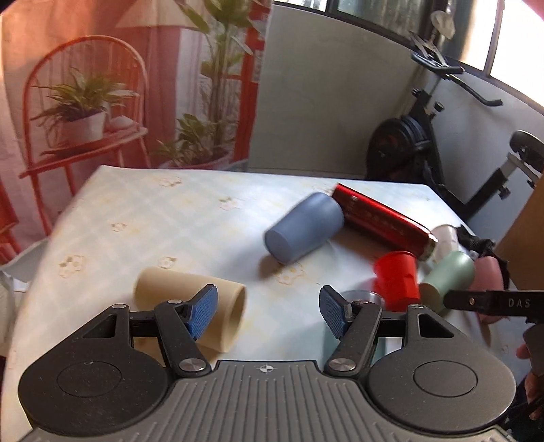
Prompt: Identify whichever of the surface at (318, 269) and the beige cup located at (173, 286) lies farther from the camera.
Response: I'd go with the surface at (318, 269).

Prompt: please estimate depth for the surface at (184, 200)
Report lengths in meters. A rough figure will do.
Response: I'd say 0.42 m.

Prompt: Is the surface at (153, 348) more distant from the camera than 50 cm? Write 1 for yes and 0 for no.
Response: 0

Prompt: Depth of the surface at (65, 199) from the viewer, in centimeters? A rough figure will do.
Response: Depth: 64 cm.

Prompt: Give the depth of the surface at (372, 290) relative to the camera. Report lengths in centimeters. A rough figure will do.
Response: That's 33 cm.

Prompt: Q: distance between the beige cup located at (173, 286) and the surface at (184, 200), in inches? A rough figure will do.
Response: Around 9 in.

